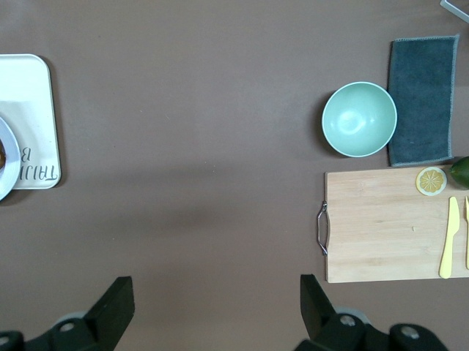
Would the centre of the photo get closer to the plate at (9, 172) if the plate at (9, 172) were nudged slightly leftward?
no
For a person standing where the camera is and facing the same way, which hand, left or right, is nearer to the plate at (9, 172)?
left
